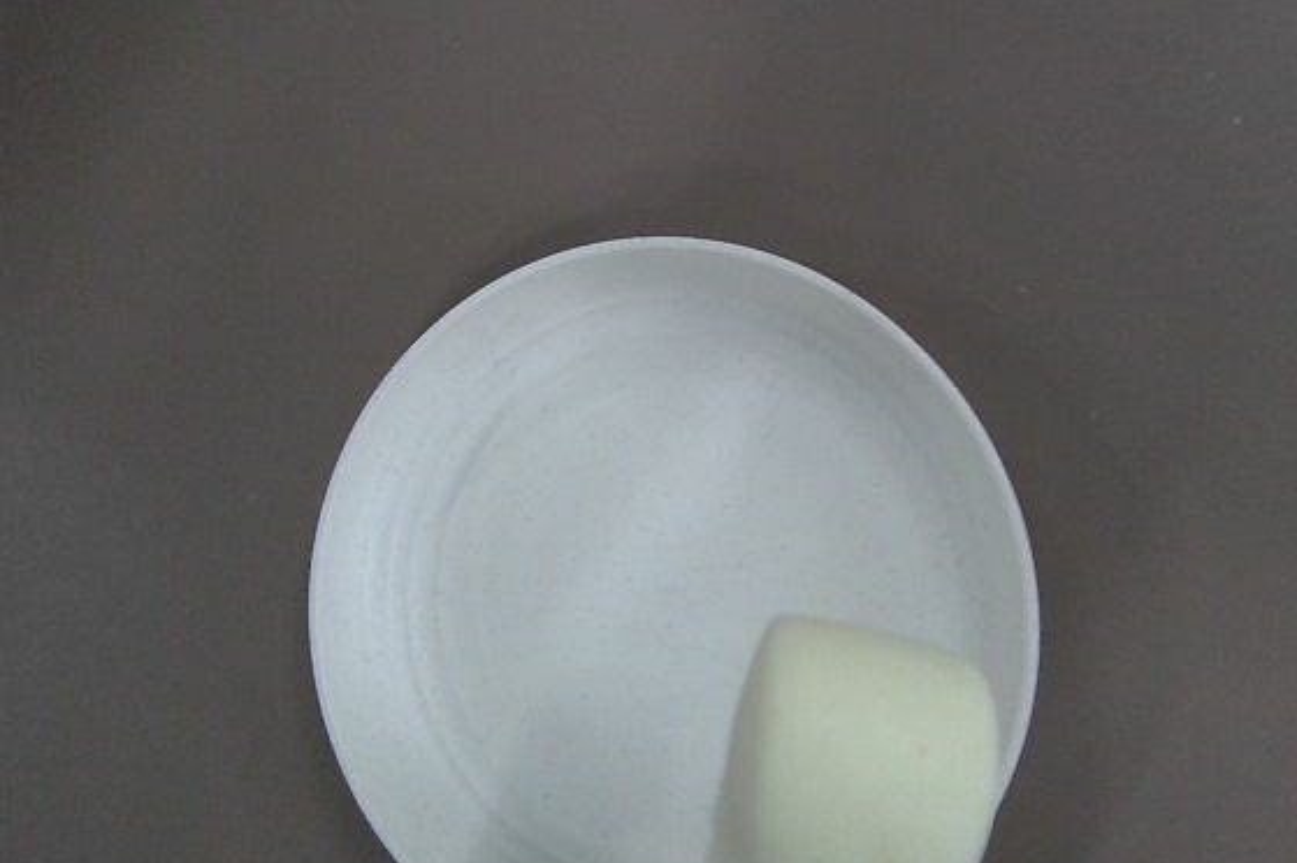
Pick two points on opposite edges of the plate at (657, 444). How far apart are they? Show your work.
True size ≈ 19.6 cm
Opposite edges: (328, 728), (977, 423)
Apparent size = √((977 − 328)² + (728 − 423)²) = 717 px
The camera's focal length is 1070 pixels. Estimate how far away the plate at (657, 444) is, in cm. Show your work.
Distance from the camera = focal length × true size / apparent size = 1070 × 19.6 / 717 = 29.2 cm
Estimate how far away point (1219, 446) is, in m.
0.283
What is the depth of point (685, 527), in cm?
30.6
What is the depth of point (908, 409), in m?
0.284
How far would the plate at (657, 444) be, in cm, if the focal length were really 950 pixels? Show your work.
Distance from the camera = focal length × true size / apparent size = 950 × 19.6 / 717 = 26.0 cm
